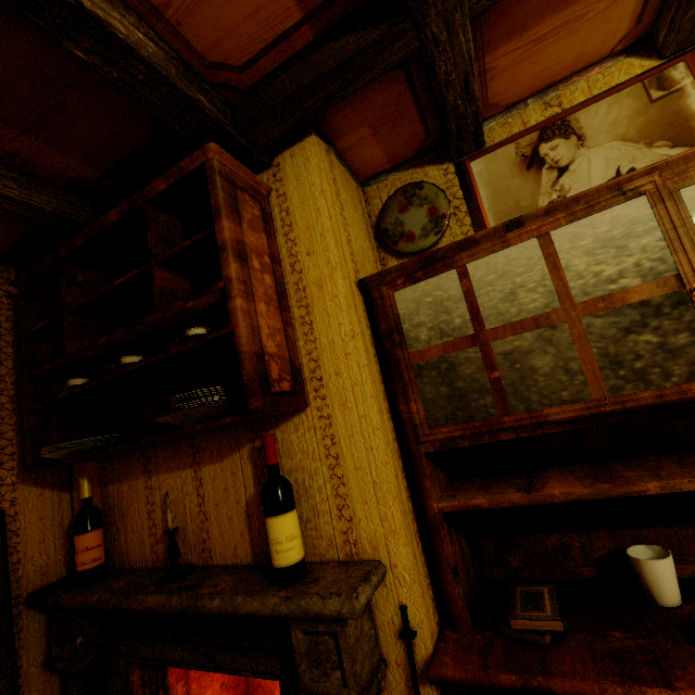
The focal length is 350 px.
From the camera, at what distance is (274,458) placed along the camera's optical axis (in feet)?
3.97

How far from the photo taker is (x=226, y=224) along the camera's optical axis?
1.17 m

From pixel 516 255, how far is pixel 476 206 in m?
0.65

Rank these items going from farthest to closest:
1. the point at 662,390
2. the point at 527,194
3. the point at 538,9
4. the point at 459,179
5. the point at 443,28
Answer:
the point at 459,179, the point at 527,194, the point at 538,9, the point at 443,28, the point at 662,390

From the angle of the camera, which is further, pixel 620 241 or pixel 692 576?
pixel 692 576

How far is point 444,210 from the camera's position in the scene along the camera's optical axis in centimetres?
169

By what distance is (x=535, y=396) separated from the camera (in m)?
1.06

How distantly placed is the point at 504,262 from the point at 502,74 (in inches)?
36.3

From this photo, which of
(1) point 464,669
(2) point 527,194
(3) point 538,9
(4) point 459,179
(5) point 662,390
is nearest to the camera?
(5) point 662,390

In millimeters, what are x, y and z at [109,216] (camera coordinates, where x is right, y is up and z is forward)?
(-973, 534, 1419)

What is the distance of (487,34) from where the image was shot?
1.26m

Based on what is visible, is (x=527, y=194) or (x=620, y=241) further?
(x=527, y=194)

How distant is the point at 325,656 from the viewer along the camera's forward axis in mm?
1008

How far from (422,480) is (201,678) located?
62.3 inches

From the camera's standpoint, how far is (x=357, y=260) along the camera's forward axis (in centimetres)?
148

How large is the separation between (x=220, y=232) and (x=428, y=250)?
3.34 ft

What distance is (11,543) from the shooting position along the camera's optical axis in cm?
163

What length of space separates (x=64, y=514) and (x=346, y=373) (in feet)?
5.88

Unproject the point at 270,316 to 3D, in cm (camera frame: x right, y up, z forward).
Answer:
(-27, 11, 125)

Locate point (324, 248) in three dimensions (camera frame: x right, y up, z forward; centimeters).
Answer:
(-9, 38, 134)

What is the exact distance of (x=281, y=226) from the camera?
1438 mm

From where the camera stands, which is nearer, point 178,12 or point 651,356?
point 651,356

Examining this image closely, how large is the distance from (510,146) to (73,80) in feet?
5.61
